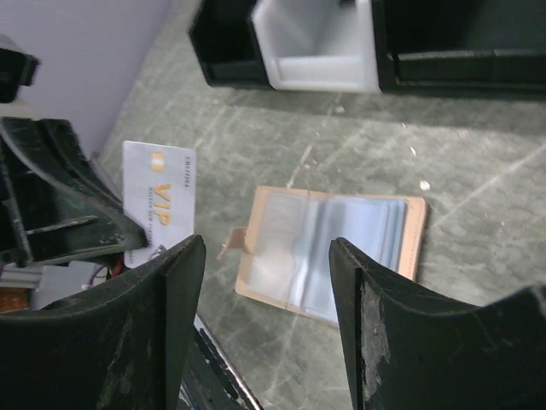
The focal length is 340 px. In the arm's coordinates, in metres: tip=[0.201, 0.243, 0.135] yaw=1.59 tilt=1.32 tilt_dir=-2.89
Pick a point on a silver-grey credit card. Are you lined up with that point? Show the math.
Silver-grey credit card: pixel (159, 172)
Spot straight below the gripper: (390, 273)
Offset right in the picture ~ -0.077 m
Offset up in the picture ~ 0.049 m
Picture right, in the arm's axes = (cos(yaw), sin(yaw)) = (cos(1.59), sin(1.59)) = (-0.019, 1.000)
Picture up, in the arm's axes = (-sin(yaw), cos(yaw)) = (-1.000, -0.019)
Move = offset right * picture right + offset up * picture up = -0.077 * (-0.019, 1.000) + 0.049 * (-1.000, -0.019) = (-0.048, -0.078) m
Goal = tip + move = (0.201, 0.243) + (-0.048, -0.078) = (0.153, 0.165) m
Length of the move = sqrt((-0.048)**2 + (-0.078)**2) = 0.092 m
Lined up (within 0.02 m)? 0.092 >= 0.02, so no
